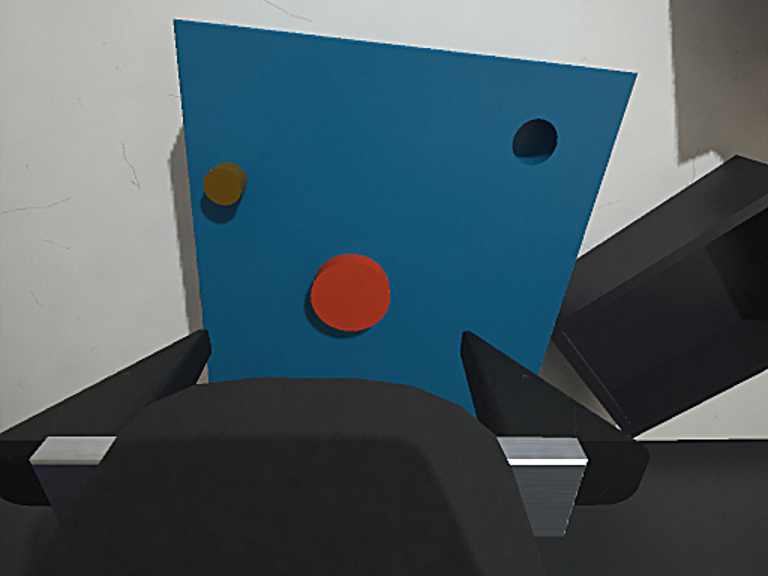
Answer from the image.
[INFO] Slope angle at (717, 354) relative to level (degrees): 90
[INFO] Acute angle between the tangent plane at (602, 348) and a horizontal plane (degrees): 0
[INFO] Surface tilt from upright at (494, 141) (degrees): 90
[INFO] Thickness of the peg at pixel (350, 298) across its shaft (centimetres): 3
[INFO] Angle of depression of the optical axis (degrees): 62
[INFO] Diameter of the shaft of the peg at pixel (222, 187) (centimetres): 1
